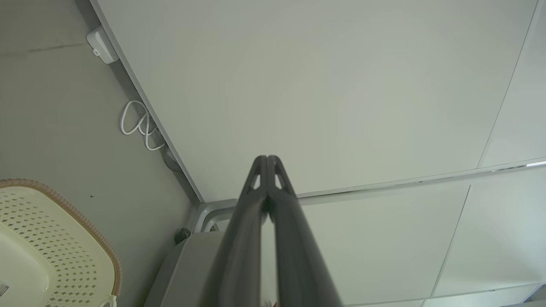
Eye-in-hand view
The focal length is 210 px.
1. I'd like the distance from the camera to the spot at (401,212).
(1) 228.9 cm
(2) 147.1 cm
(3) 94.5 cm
3
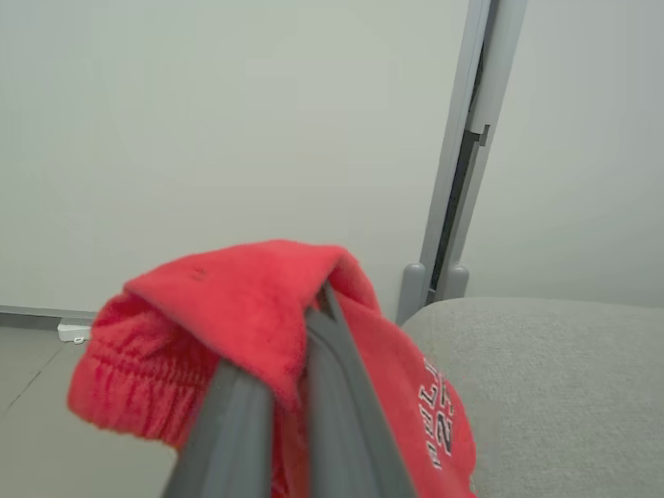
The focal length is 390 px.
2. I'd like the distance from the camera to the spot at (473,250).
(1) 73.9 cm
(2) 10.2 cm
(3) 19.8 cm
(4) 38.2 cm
1
